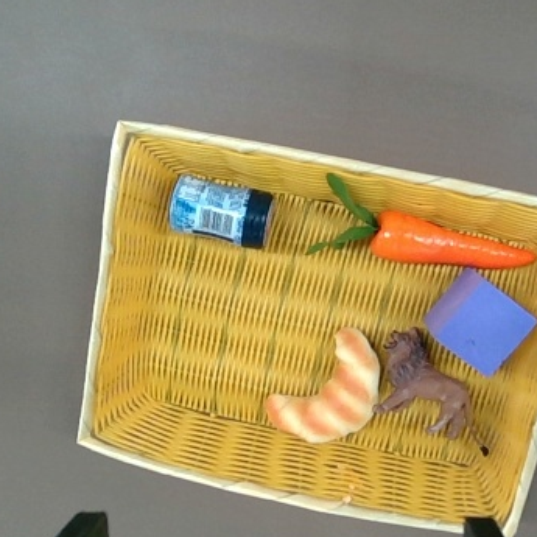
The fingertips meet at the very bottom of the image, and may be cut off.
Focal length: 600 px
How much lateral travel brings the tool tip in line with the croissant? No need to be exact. 4 mm right
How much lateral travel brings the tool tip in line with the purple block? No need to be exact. 116 mm right
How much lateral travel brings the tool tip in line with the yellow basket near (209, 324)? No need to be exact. 86 mm left
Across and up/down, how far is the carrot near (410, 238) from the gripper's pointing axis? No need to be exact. 70 mm right, 79 mm up
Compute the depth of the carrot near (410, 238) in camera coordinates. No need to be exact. 438 mm
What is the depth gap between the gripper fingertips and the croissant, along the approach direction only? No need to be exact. 291 mm
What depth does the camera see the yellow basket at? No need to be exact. 491 mm
